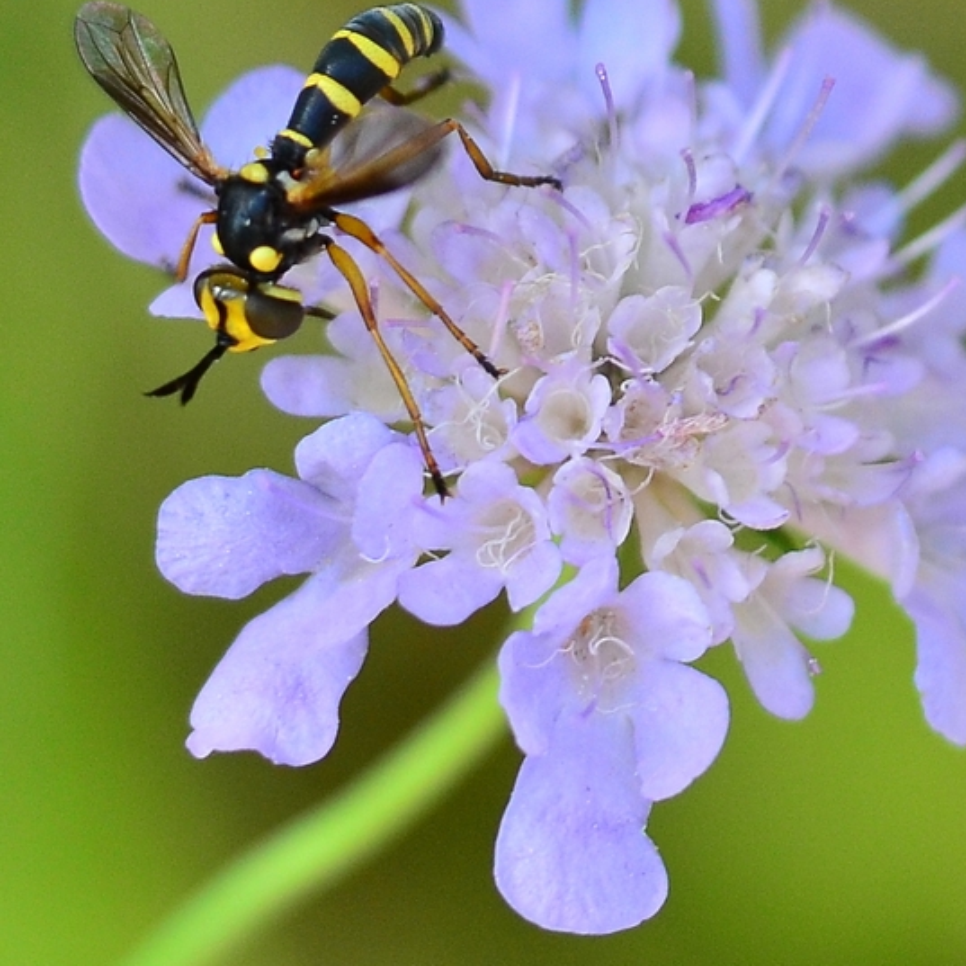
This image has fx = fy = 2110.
The distance of the scabious flower at pixel 643,409 from the wasp-like fly at pixel 292,173 is about one centimetre.
